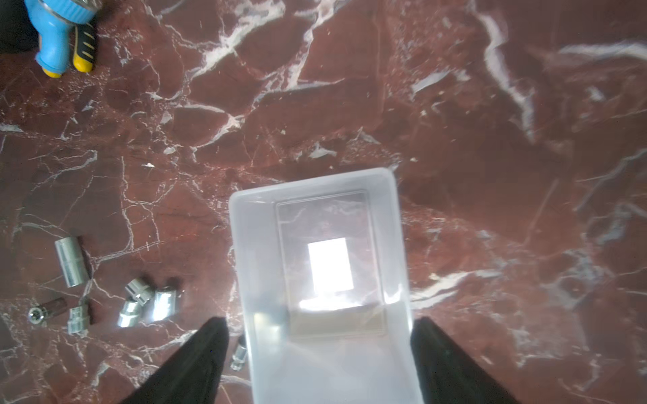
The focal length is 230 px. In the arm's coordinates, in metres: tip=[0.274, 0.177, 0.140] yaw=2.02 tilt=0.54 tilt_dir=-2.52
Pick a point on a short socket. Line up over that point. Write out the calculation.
Short socket: pixel (138, 288)
Where the gripper would land: (332, 266)
Offset right in the image ≈ -0.194 m
Offset up in the image ≈ -0.024 m
Image right, in the arm's axes = (cos(yaw), sin(yaw)) = (cos(2.02), sin(2.02)) = (-0.434, 0.901)
Image up, in the arm's axes = (-sin(yaw), cos(yaw)) = (-0.901, -0.434)
Move = offset right × image right + offset up × image up = -0.194 × (-0.434, 0.901) + (-0.024) × (-0.901, -0.434) = (0.106, -0.164) m
New position = tip + move = (0.274, 0.177) + (0.106, -0.164) = (0.380, 0.013) m
Length of the move = √(0.106² + (-0.164)²) = 0.195 m
Lined up before moving (within 0.02 m)? 0.195 ≥ 0.02, so no
